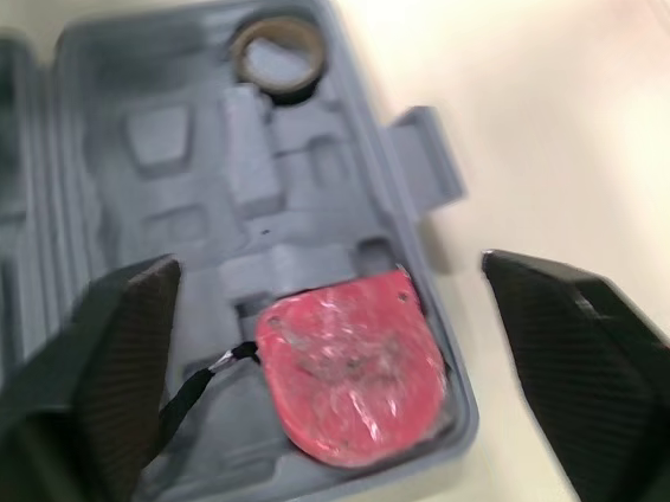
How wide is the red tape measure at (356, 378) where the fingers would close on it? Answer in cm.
Roughly 5.7 cm.
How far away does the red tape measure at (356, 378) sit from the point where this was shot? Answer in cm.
About 15.0 cm.
